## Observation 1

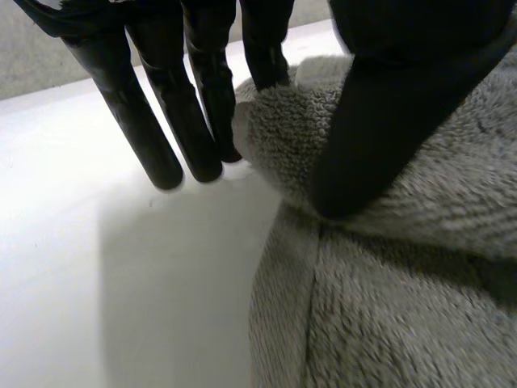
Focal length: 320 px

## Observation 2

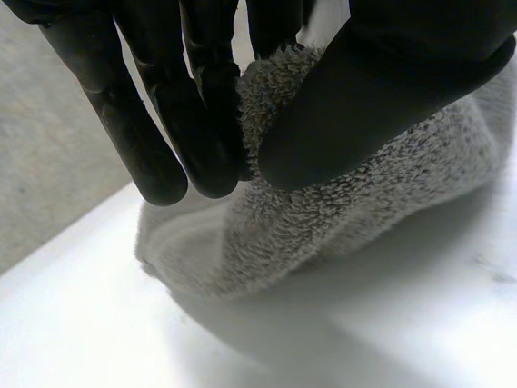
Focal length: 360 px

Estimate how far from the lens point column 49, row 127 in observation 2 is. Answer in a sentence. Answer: The camera is separated from point column 49, row 127 in observation 2 by 64.1 centimetres.
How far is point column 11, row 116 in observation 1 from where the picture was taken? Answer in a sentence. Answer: Looking through the camera, point column 11, row 116 in observation 1 is about 41.7 centimetres away.
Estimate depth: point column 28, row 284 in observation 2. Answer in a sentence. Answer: Point column 28, row 284 in observation 2 sits 50.0 centimetres from the camera.
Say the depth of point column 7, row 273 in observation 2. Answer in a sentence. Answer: The range from the camera to point column 7, row 273 in observation 2 is 60.7 centimetres.
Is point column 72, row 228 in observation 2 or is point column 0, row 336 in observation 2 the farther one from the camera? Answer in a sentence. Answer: Comparing point column 72, row 228 in observation 2 with point column 0, row 336 in observation 2, the object at greater depth is point column 72, row 228 in observation 2.
